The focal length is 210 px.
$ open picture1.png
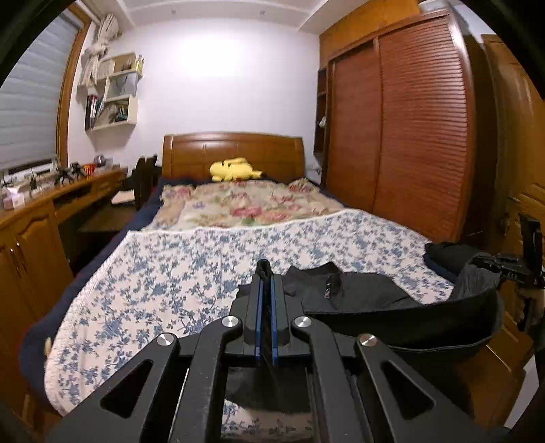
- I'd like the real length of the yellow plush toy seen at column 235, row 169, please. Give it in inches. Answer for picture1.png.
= 15.4
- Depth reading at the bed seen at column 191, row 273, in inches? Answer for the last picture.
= 23.3
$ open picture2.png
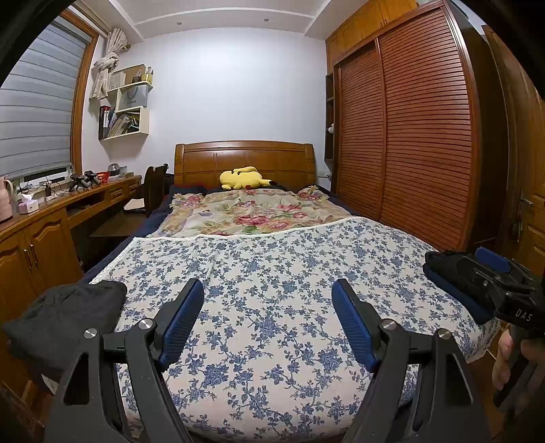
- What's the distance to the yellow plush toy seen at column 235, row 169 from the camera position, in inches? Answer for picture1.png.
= 69.1
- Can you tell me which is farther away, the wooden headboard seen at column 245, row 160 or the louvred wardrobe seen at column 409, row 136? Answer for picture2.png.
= wooden headboard
